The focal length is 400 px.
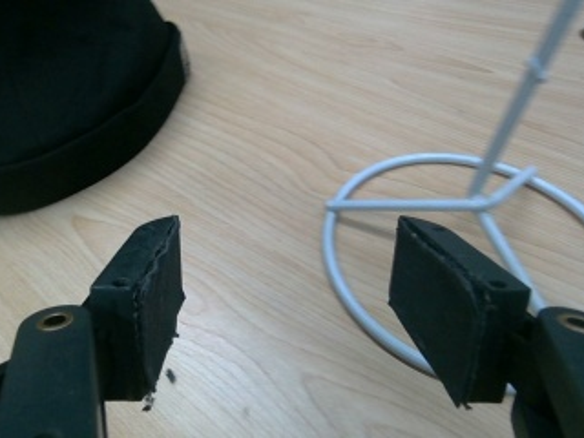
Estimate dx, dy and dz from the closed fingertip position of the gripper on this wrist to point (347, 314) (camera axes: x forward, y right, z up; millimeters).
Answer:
(64, 26, -36)

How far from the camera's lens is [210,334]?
0.558ft

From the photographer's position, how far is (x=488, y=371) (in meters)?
0.076

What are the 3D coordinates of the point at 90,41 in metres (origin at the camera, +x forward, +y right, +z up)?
(0.231, -0.124, 0.109)

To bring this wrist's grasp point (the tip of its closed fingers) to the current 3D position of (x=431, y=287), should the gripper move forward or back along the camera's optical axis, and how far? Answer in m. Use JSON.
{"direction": "back", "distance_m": 0.026}

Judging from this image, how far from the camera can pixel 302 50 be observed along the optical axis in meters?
0.342

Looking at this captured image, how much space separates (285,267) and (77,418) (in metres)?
0.150

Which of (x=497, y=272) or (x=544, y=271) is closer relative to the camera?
(x=497, y=272)

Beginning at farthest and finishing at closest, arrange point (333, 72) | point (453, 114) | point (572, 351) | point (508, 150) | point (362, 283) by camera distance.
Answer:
point (333, 72)
point (453, 114)
point (508, 150)
point (362, 283)
point (572, 351)

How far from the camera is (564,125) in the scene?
26.6 cm

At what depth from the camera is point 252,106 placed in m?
0.286

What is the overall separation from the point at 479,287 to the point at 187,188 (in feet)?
0.608

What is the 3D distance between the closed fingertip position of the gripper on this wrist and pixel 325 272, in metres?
0.083

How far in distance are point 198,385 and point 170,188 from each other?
11.8 centimetres

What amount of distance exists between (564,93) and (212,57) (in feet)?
0.870

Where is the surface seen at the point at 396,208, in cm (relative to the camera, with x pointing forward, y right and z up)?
(20.5, 5.2, 0.5)

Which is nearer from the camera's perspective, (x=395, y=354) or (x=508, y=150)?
(x=395, y=354)

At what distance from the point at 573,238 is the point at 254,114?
0.198 meters

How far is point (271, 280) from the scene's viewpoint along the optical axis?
0.188 meters

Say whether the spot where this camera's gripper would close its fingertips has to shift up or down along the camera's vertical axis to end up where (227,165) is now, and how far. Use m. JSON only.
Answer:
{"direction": "up", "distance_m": 0.040}

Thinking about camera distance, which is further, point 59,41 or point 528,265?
point 59,41

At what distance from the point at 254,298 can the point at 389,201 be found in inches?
3.25

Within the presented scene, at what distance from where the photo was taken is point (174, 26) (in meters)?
0.283

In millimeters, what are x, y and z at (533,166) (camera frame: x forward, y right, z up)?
(225, 128, 28)

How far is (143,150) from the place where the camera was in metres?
0.254

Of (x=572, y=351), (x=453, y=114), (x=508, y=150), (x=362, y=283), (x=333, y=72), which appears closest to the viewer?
(x=572, y=351)

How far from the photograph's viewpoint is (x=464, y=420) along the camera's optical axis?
0.492ft
